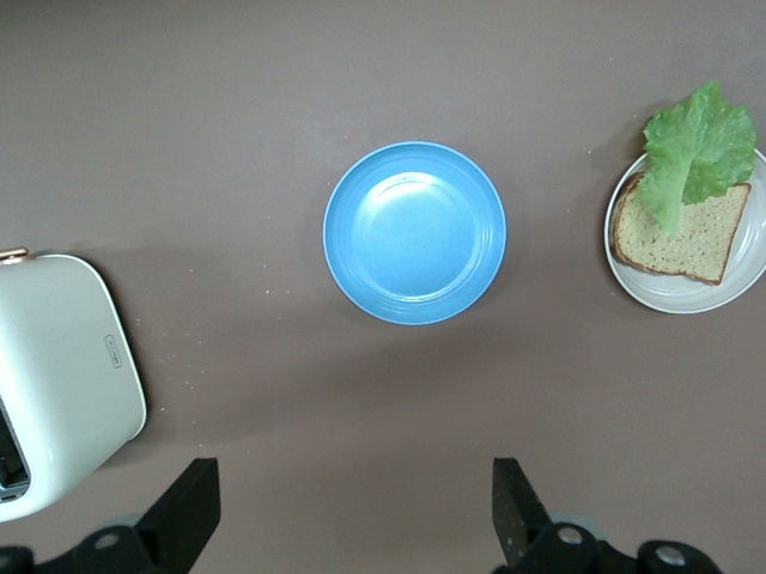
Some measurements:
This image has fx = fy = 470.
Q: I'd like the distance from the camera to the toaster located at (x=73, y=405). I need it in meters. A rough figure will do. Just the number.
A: 0.43
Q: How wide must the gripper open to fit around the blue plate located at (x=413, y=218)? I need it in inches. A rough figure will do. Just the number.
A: 8
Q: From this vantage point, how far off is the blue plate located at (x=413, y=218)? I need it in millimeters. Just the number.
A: 515
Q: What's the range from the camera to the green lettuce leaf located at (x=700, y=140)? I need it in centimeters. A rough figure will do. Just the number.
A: 48
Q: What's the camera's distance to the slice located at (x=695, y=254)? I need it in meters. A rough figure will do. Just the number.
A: 0.51
